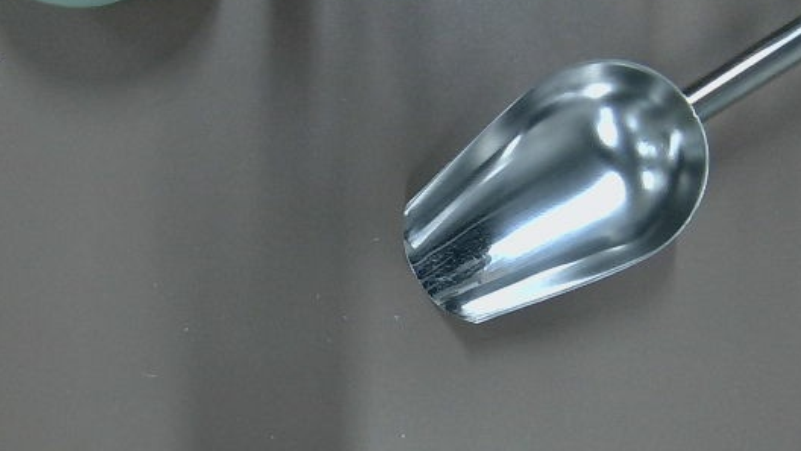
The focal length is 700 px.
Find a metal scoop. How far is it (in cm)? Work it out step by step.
Position in the image: (555, 193)
Edges: (592, 62), (678, 233)
Size in pixels = √((678 - 592)² + (233 - 62)²) = 191 px
Actual size ≈ 9.1 cm
Depth = focal length × actual size / size in pixels = 700 × 9.1 / 191 = 33.4 cm
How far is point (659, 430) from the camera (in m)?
0.36
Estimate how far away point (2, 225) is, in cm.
39.7
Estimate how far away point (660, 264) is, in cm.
36.2
